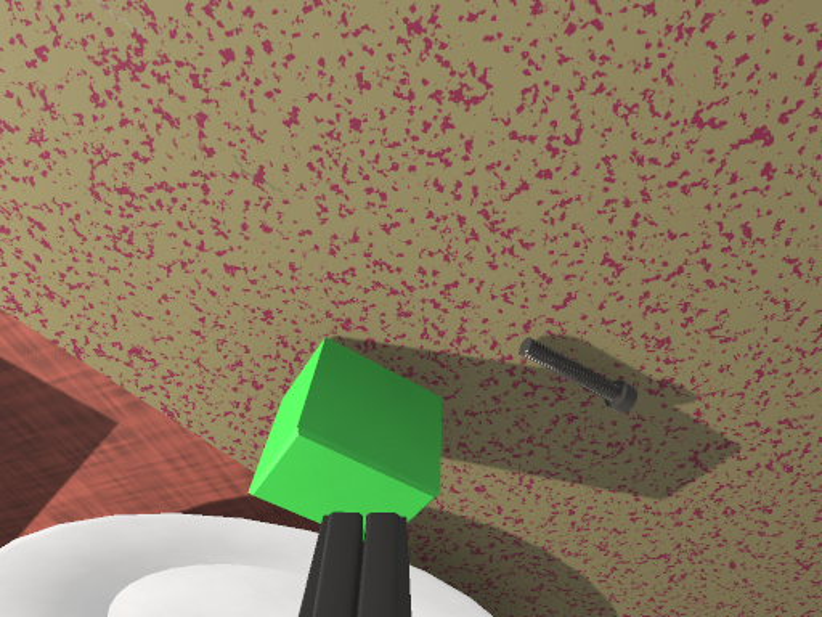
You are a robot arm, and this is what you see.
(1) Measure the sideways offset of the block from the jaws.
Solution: Left by 0.6 centimetres
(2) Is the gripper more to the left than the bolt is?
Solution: Yes
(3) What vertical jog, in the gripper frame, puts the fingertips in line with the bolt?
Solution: Up by 0.5 centimetres
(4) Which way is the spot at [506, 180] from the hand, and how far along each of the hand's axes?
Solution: Right by 3.3 centimetres / up by 6.2 centimetres / forward by 5.7 centimetres
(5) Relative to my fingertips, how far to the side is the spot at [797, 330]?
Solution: Right by 12.0 centimetres
